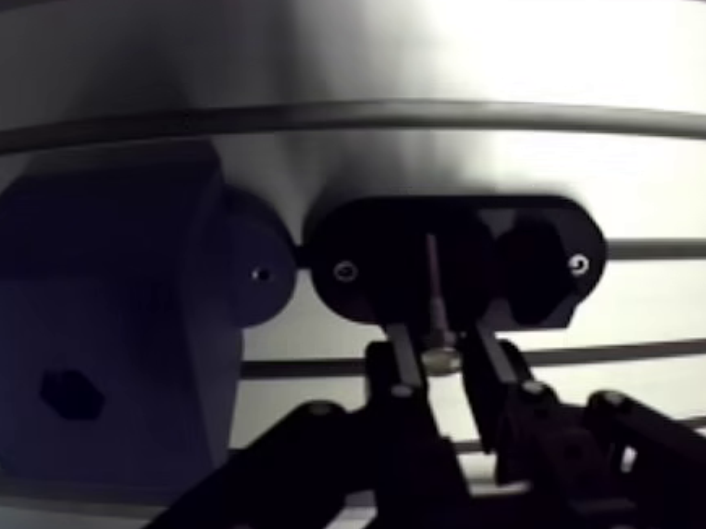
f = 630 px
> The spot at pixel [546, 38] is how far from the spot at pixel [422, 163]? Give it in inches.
2.3 in.
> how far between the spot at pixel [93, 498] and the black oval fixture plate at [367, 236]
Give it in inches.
7.6 in.
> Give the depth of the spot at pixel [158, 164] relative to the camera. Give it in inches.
7.6 in.
